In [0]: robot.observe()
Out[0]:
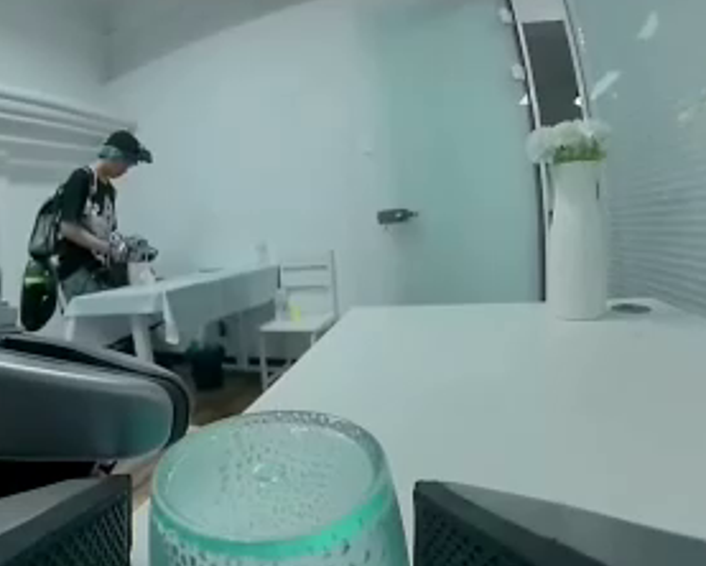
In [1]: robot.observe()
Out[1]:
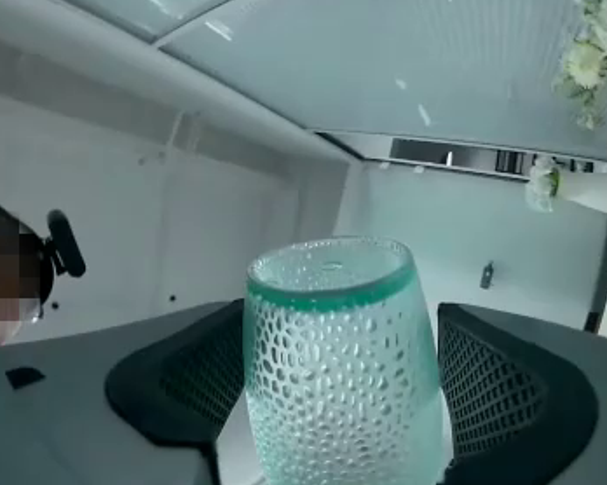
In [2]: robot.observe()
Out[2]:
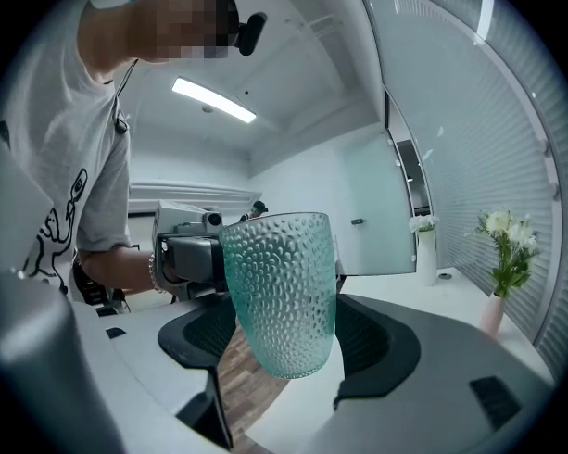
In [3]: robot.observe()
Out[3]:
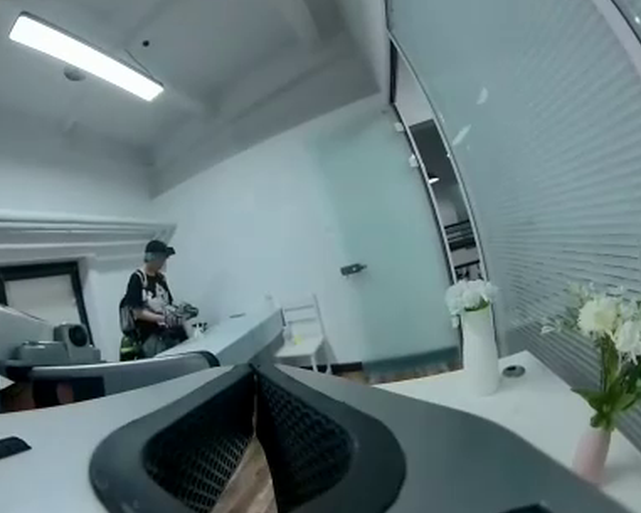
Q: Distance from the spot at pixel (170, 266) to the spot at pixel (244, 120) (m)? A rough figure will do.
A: Straight line: 2.1 metres.
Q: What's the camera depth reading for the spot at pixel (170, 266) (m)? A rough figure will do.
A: 2.9 metres, roughly.
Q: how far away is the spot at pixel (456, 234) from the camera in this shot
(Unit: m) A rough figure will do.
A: 2.4 metres or so.
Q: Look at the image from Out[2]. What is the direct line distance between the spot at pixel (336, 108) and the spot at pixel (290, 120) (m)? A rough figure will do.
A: ~1.0 metres
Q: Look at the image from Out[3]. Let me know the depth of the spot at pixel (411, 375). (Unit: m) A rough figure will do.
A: Depth: 2.4 metres.
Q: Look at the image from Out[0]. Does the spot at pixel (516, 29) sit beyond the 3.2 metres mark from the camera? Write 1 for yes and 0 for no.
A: 0
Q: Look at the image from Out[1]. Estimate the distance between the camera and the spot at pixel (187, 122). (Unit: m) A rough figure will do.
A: 1.9 metres, roughly.
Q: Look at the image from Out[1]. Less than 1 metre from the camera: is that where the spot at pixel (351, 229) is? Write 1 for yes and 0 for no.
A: 0
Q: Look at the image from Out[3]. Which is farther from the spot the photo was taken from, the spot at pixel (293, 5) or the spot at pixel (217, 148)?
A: The spot at pixel (217, 148), I'd say.
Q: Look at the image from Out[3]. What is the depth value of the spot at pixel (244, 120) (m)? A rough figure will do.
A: 2.5 metres.
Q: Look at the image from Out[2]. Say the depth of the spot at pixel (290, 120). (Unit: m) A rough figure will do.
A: Around 2.6 metres.
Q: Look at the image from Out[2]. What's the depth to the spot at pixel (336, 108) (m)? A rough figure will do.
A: It's roughly 2.0 metres from the lens.
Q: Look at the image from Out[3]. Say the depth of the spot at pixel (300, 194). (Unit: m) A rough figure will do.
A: 2.5 metres, roughly.
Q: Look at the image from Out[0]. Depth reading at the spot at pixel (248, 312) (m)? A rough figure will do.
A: Roughly 2.3 metres from the viewpoint.
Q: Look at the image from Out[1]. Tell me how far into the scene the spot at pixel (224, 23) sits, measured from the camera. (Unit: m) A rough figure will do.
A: The spot at pixel (224, 23) sits about 0.6 metres away.
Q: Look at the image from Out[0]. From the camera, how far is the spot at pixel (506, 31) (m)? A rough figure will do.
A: 2.0 metres.
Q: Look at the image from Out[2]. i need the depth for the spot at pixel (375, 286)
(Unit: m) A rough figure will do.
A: I'd say 0.6 metres.
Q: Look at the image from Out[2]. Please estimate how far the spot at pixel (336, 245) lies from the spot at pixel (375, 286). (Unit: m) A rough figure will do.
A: Best guess: 1.8 metres.
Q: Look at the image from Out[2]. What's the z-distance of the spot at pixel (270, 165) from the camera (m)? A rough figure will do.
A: 3.1 metres or so.
